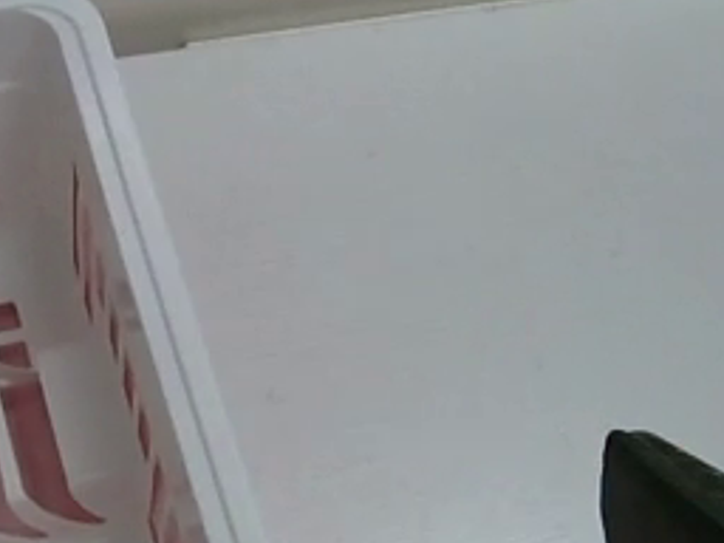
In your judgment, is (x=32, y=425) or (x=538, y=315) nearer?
(x=32, y=425)

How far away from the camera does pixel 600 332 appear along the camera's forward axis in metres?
0.539

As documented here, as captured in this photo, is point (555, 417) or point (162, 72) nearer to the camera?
point (555, 417)

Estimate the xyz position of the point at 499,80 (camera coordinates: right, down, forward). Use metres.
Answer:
(0.073, -0.102, 0.605)

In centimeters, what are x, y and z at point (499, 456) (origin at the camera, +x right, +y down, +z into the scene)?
(6.1, 8.3, 49.7)

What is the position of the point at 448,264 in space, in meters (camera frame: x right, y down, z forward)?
(0.041, -0.003, 0.542)

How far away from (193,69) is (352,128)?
0.087m

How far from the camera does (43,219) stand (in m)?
0.468

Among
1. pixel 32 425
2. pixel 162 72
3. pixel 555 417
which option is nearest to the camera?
pixel 32 425

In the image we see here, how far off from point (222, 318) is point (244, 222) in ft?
0.175

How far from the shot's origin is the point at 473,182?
0.569m

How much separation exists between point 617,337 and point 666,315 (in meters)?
0.030

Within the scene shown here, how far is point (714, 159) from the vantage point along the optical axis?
0.603m

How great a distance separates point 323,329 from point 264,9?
183 mm

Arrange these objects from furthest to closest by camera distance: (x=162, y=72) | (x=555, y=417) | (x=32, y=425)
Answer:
(x=162, y=72) > (x=555, y=417) > (x=32, y=425)

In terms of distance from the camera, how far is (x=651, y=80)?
62.3 centimetres

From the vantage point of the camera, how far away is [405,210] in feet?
1.815

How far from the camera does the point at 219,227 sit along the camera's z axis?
53.0cm

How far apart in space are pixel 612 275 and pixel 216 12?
24.2 centimetres

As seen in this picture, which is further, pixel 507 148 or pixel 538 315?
pixel 507 148

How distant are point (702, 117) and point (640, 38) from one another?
0.059 m

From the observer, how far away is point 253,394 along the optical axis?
49.2cm

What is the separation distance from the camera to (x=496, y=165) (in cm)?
57.7
